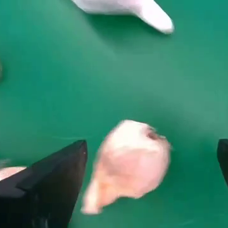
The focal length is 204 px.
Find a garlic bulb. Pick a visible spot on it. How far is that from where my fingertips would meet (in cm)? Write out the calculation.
Where the fingertips would meet: at (151, 147), depth ≈ 10.9 cm
Garlic bulb: at (126, 161), depth ≈ 10.7 cm
Forward = object depth - fingertip depth = 10.7 - 10.9 = -0.2 cm
Right of the fingertips ≈ -1.3 cm
Down from the fingertips ≈ 0.7 cm
Straight-line distance = √(forward² + right² + down²) = √((-0.2)² + (-1.3)² + 0.7²) = 1.5 cm
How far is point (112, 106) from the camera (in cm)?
15.0
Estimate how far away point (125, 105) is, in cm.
14.9
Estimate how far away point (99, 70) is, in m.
0.15
